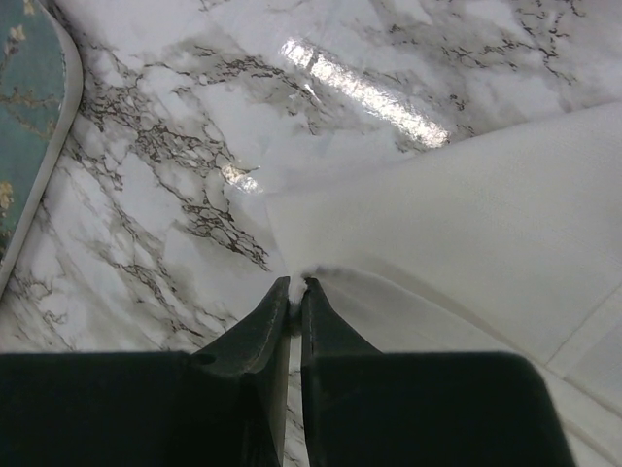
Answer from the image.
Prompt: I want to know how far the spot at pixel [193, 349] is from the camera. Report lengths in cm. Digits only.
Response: 26.0

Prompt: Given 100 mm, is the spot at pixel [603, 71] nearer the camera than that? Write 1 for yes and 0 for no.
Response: 0

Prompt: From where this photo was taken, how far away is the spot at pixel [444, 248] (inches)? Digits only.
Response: 6.6

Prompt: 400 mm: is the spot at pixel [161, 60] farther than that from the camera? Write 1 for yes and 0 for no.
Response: 0

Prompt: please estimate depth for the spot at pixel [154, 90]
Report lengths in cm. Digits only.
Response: 23.4

